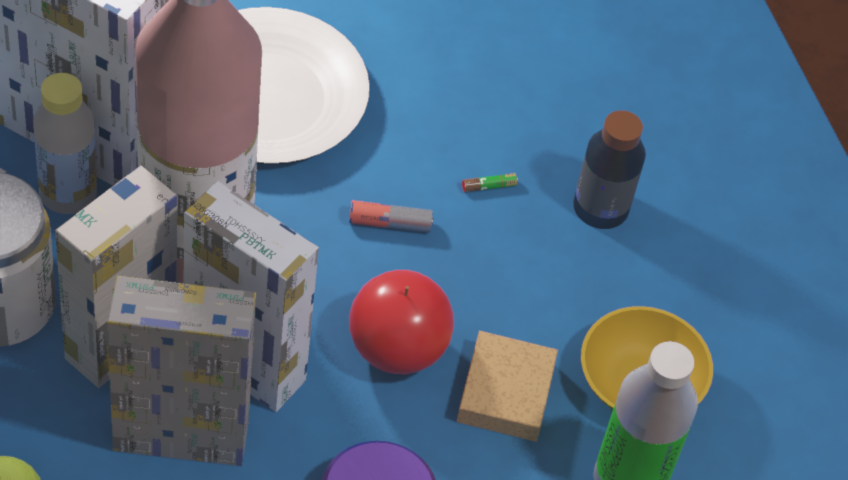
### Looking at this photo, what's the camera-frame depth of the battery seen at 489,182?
1.72m

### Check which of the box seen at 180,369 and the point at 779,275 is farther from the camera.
The point at 779,275

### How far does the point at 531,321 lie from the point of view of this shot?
1.65m

